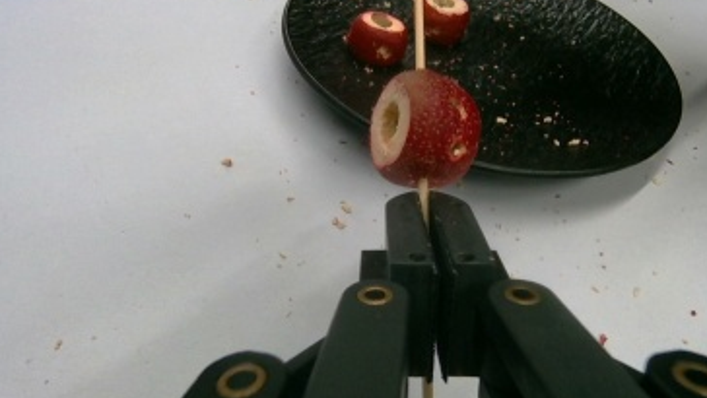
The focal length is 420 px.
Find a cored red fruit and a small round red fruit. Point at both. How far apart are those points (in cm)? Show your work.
Cored red fruit: at (424, 129), depth: about 8.8 cm
Small round red fruit: at (379, 33), depth: about 20.1 cm
Gap in the image plane: about 6.6 cm
Depth gap = 20.1 - 8.8 = 11.3 cm
Straight-line distance = sqrt(gap in the image plane^2 + depth gap^2) = sqrt(6.6^2 + 11.3^2) = 13.1 cm
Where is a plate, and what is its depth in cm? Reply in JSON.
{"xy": [564, 74], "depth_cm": 23.4}
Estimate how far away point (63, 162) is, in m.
0.164
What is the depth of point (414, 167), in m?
0.093
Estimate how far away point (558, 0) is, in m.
0.274
